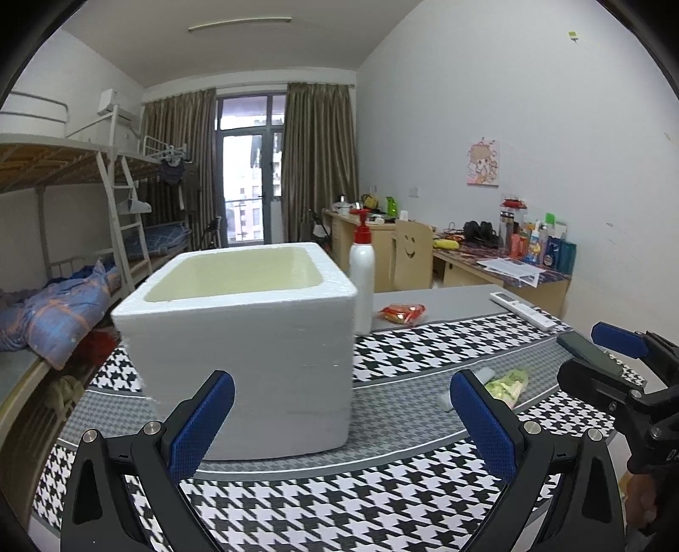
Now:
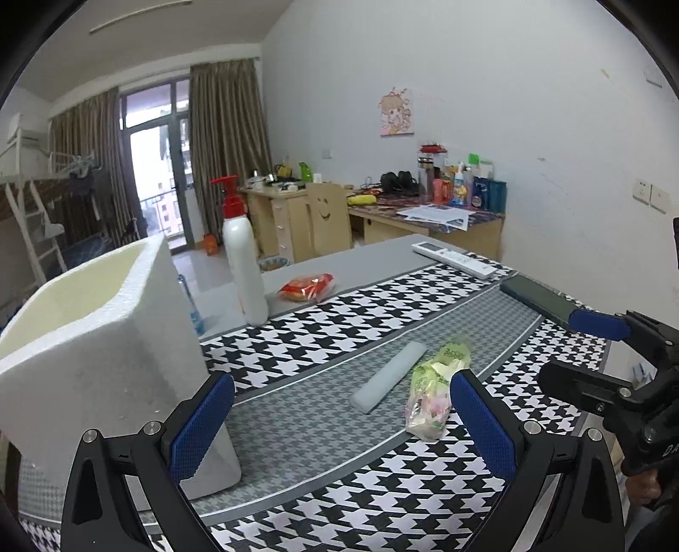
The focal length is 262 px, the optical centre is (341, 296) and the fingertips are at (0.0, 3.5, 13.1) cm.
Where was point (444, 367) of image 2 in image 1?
[507, 387]
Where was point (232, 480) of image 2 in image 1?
[336, 445]
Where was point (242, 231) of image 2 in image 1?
[369, 256]
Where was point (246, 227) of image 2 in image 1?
[371, 253]
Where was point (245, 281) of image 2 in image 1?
[363, 297]
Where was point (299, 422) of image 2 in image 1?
[396, 410]
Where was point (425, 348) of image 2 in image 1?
[493, 374]
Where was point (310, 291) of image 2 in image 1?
[407, 316]
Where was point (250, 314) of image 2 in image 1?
[360, 325]
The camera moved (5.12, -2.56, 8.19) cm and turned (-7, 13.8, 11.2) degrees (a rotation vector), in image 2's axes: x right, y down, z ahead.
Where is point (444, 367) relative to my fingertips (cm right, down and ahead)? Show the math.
In image 1: (507, 387)
Lens distortion: too large to triangulate
Estimated depth ≈ 21.0 cm
Right of the camera ≈ 8.9 cm
Down from the camera ≈ 6.3 cm
From the fingertips = (right, down, depth) − fingertips = (8.9, 6.3, 21.0) − (0.0, 3.5, 13.1) = (8.9, 2.8, 7.9) cm
If I closed now, would that point be between the fingertips? no
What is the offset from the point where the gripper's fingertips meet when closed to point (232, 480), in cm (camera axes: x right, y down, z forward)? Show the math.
In image 1: (336, 445)
Lens distortion: too large to triangulate
Estimated depth ≈ 14.5 cm
Right of the camera ≈ -8.0 cm
Down from the camera ≈ 13.6 cm
From the fingertips = (right, down, depth) − fingertips = (-8.0, 13.6, 14.5) − (0.0, 3.5, 13.1) = (-8.0, 10.1, 1.4) cm
If I closed now, would that point be between the fingertips? no
